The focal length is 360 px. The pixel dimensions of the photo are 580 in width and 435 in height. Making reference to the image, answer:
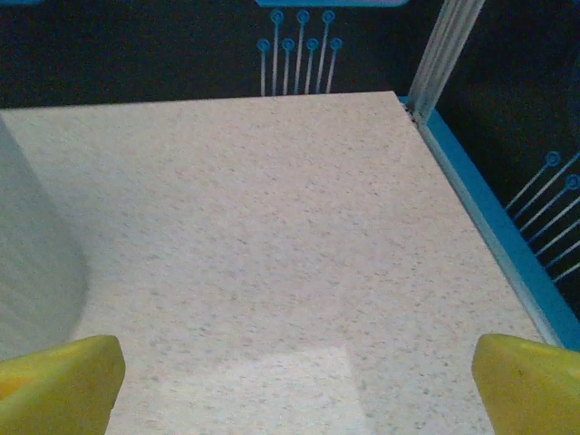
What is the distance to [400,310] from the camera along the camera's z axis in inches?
14.73

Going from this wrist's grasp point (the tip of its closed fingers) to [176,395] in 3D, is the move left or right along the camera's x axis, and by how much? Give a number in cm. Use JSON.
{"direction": "left", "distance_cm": 10.3}

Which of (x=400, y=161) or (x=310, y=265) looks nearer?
(x=310, y=265)

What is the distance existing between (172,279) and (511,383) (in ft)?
1.134

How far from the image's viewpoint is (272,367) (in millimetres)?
331

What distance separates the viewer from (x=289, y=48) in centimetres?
52.4

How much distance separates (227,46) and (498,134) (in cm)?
39.8

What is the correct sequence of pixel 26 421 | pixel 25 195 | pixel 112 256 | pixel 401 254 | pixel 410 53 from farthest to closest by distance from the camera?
pixel 410 53, pixel 401 254, pixel 112 256, pixel 25 195, pixel 26 421

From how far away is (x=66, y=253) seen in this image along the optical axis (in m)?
0.337

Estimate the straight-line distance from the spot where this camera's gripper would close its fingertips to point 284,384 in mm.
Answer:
257

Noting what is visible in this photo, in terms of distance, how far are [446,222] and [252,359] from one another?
0.956ft

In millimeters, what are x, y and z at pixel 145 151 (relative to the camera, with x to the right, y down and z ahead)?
(-200, -95, 485)

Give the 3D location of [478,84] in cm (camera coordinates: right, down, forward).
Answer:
(26.9, -19.7, 50.7)

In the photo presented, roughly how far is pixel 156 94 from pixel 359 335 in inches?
17.89

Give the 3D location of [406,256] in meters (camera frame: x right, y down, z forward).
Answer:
(0.135, 0.042, 0.415)

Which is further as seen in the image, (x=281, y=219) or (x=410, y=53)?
(x=410, y=53)

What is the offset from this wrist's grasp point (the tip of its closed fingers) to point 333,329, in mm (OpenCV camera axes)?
(41, 74, 264)

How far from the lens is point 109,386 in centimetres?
8.7

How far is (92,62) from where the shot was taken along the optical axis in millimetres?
486

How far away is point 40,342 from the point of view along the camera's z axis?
297mm

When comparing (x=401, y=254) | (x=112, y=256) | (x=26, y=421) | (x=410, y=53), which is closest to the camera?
(x=26, y=421)

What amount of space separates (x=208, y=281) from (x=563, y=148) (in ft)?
1.366

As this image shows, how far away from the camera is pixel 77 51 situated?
0.472 metres

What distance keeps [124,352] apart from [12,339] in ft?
0.294

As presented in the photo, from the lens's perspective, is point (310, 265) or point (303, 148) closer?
point (310, 265)

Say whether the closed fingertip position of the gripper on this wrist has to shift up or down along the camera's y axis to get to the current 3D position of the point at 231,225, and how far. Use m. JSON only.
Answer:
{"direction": "up", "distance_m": 0.030}

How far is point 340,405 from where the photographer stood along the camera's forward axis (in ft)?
1.035
